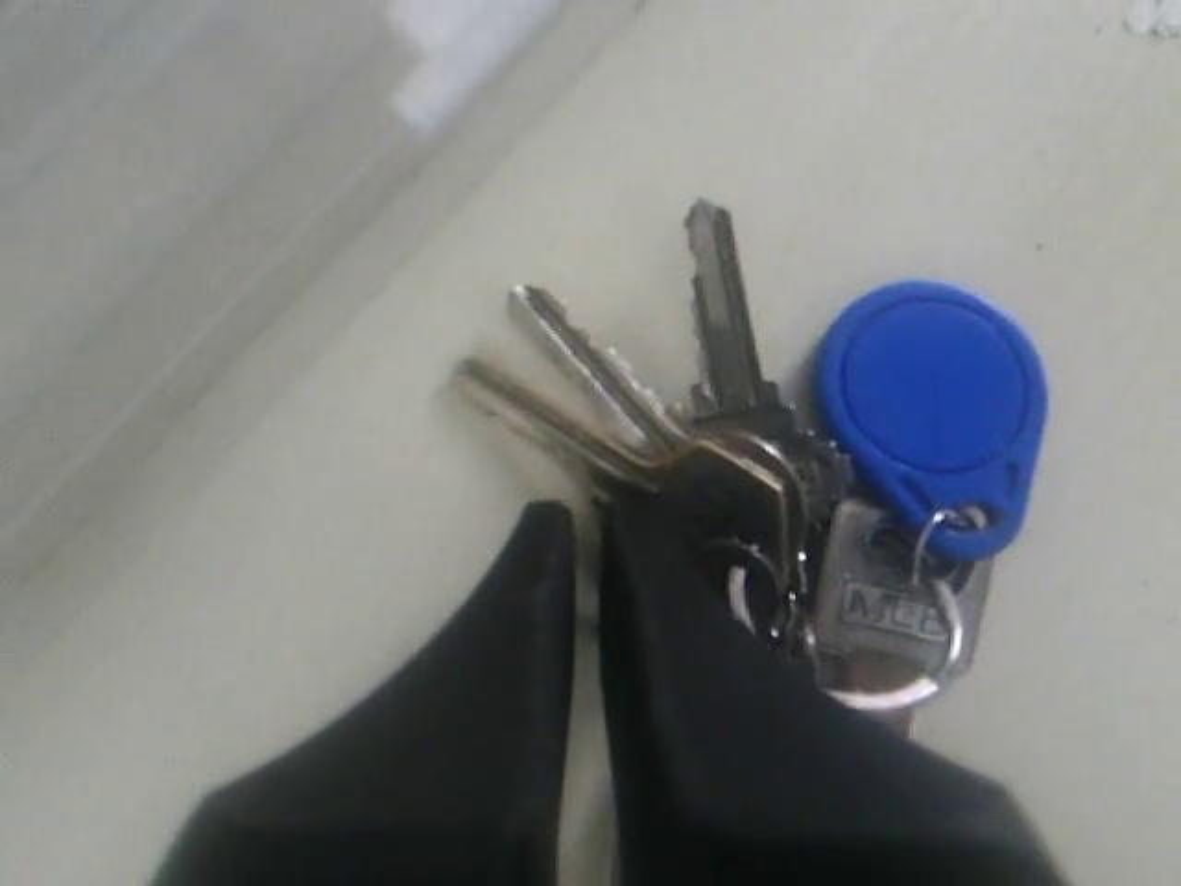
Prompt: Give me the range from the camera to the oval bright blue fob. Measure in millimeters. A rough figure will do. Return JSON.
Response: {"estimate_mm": 120}

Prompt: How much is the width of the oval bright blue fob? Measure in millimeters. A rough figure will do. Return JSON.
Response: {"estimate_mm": 29}

